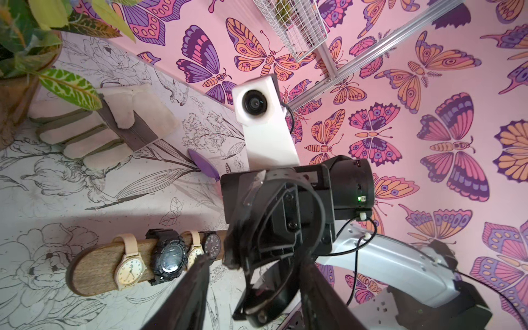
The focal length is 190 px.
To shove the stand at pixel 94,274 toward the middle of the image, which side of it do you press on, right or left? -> left
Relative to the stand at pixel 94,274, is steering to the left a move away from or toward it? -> toward
